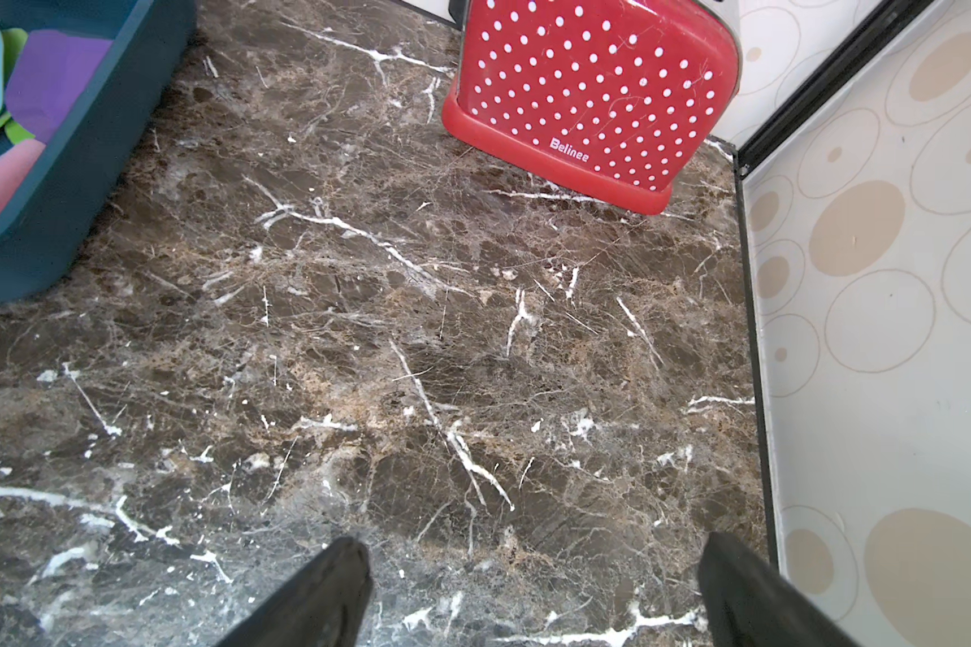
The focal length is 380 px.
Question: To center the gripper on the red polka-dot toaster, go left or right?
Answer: right

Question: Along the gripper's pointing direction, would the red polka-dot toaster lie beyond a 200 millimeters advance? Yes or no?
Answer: Yes

